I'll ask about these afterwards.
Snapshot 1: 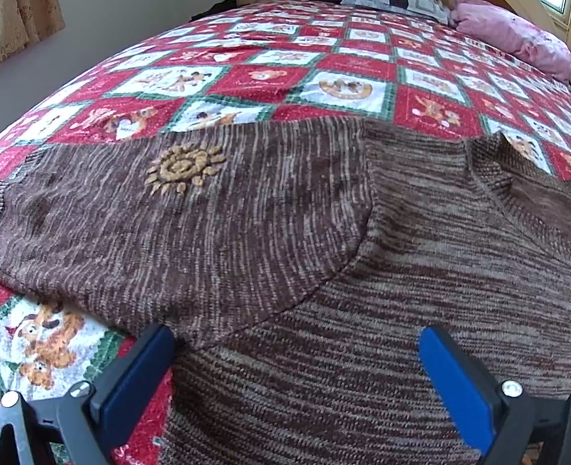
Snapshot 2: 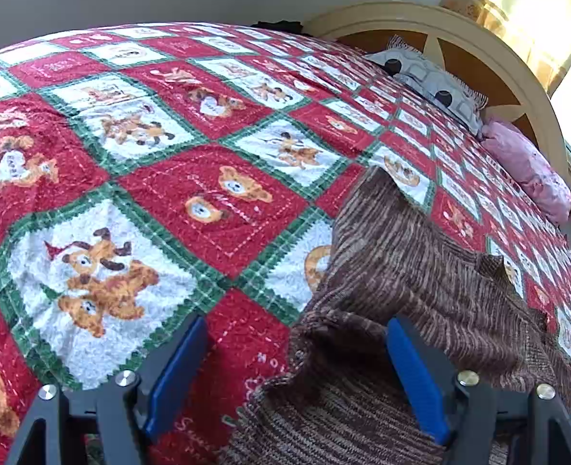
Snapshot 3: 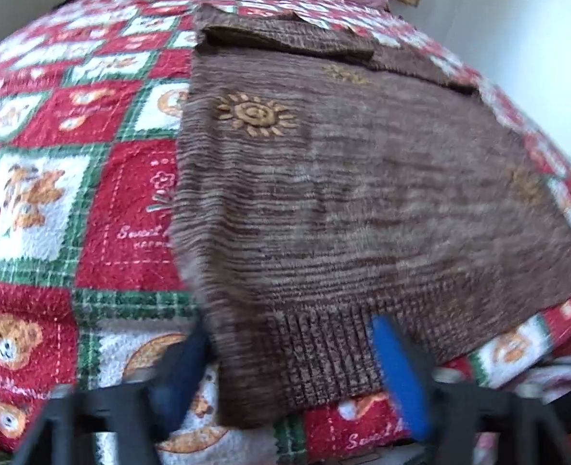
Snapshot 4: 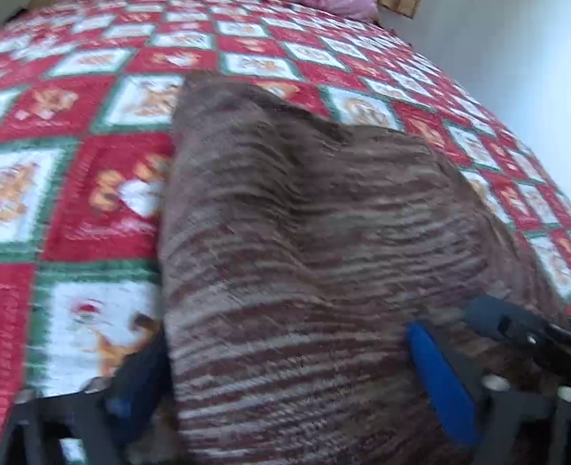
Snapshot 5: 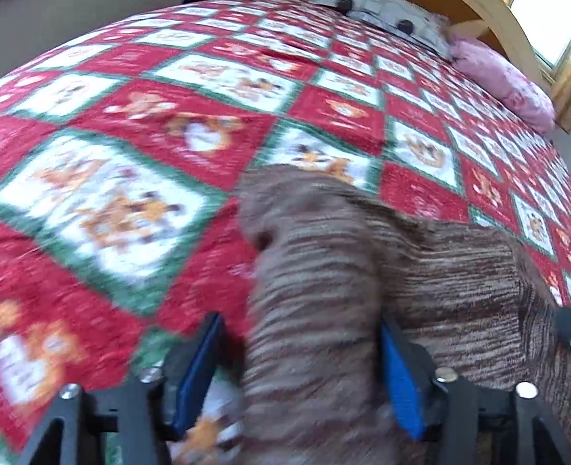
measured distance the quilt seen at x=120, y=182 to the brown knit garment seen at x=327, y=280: 127 mm
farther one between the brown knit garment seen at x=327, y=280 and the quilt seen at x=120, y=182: the quilt
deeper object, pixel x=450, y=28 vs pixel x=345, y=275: pixel x=450, y=28
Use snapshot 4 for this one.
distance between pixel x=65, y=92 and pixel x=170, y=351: 231 mm
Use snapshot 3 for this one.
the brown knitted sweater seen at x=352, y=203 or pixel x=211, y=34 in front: the brown knitted sweater seen at x=352, y=203
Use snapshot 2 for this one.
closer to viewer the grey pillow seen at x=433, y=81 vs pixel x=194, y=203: pixel x=194, y=203
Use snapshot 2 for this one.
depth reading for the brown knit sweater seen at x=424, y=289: 170 mm
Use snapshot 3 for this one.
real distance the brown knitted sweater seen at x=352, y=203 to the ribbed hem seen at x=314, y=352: 83 mm
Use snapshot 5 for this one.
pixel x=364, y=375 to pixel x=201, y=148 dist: 164 mm
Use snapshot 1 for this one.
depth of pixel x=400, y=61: 349 mm
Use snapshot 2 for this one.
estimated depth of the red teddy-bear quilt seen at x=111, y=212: 133 mm
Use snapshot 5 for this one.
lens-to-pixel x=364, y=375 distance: 82 mm
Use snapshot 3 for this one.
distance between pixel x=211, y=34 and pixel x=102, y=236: 259 mm
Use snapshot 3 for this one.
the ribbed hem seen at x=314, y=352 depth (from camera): 111 mm
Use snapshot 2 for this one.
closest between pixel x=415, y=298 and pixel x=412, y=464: pixel x=412, y=464
